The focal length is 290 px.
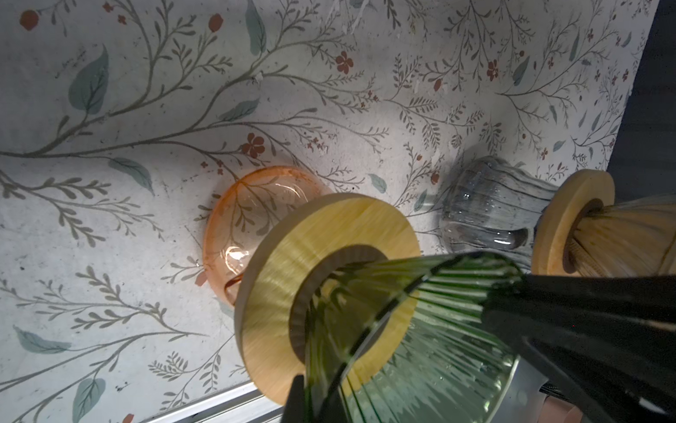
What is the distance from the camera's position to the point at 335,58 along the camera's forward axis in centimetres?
21.4

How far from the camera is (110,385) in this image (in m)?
0.174

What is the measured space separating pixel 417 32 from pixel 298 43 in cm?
10.8

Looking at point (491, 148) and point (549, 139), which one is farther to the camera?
point (549, 139)

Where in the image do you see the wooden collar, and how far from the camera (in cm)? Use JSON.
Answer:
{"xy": [301, 253], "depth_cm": 11.9}

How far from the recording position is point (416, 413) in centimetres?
13.2

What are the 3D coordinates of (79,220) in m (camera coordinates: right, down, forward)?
(-0.142, 0.005, 0.147)

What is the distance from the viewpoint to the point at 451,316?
5.22 inches

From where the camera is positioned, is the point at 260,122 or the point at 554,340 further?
the point at 260,122

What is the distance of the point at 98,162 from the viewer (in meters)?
0.147

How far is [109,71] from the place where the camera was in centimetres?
14.2

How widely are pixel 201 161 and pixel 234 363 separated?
0.150 m

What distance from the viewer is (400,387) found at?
5.53 inches

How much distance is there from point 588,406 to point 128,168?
0.226m

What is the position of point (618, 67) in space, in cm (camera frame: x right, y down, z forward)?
(40.1, -19.3, 47.1)

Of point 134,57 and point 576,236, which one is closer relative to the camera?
point 134,57

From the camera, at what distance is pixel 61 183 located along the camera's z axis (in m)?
0.140

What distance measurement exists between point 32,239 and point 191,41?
130mm
